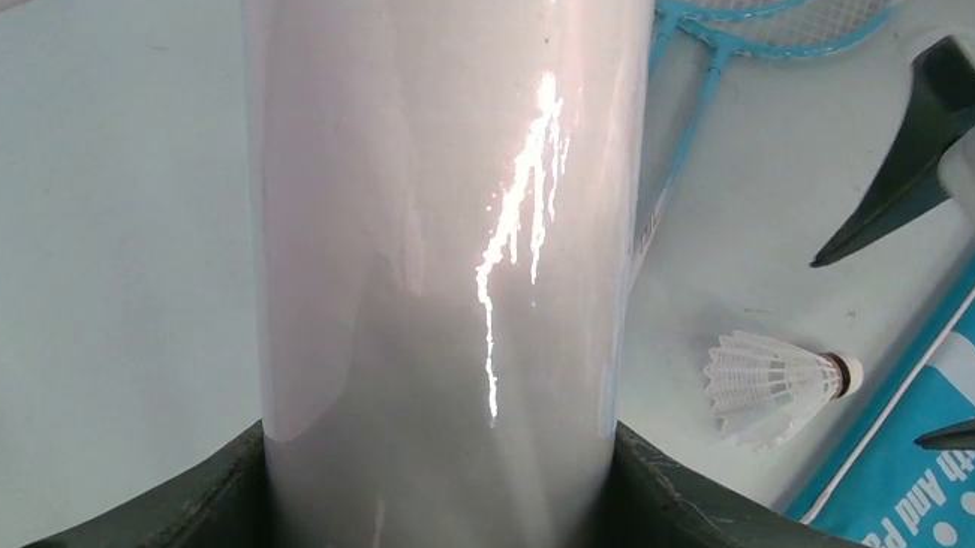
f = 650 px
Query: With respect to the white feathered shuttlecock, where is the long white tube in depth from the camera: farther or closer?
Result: closer
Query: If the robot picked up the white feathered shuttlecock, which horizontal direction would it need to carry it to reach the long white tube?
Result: left
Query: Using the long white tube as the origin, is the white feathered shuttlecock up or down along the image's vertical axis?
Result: down
